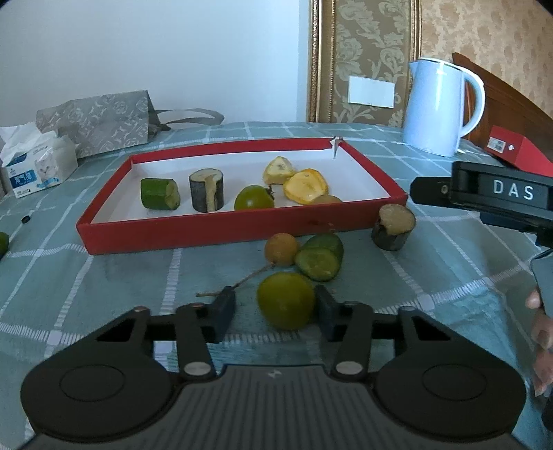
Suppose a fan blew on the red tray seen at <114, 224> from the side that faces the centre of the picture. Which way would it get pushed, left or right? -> Left
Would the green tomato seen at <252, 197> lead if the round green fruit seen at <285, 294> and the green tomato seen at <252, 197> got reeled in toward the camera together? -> No
